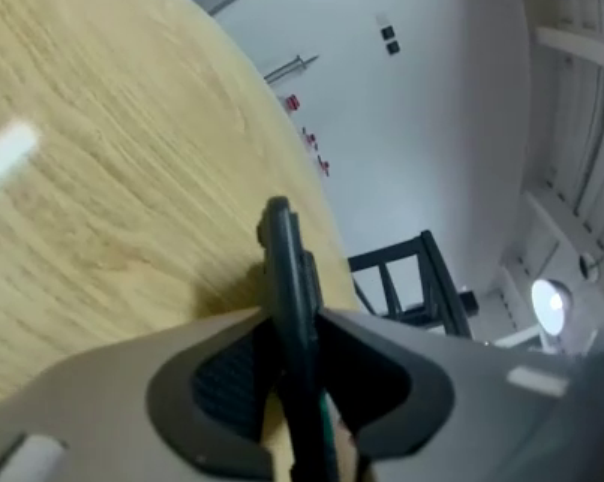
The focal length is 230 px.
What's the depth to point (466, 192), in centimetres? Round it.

217 centimetres

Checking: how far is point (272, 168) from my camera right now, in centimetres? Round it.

25 centimetres

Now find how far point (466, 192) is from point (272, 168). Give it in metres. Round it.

2.71 metres

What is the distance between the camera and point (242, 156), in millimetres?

191 millimetres

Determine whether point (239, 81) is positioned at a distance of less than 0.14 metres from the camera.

No

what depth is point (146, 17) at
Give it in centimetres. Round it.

9 centimetres

